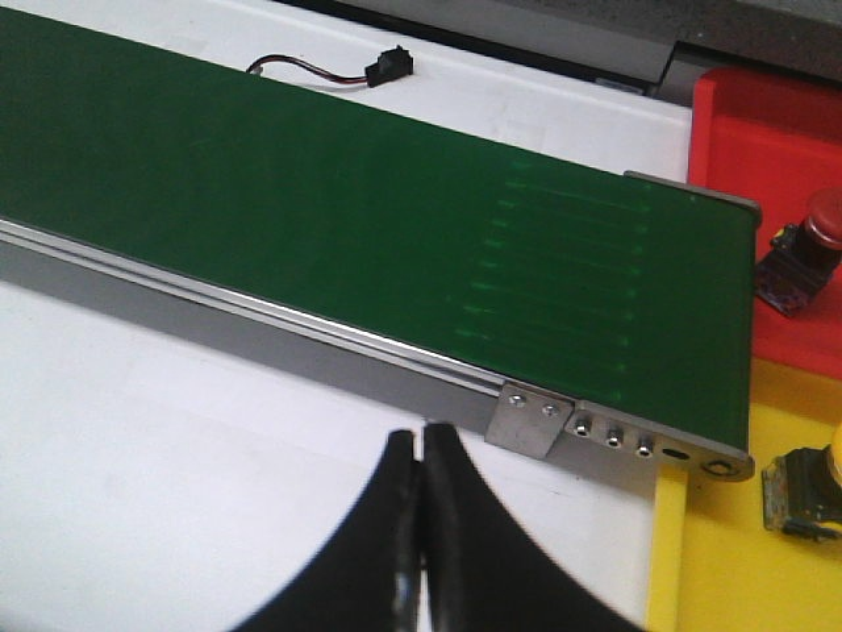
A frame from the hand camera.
Could the gripper sweep through the whole left half of the photo and hit the part of the yellow tray at (726,573)? Answer: no
Which way, left or right, should you tell someone standing in front of the camera and facing it to turn so the yellow tray at (726,573) is straight ahead? Answer: left
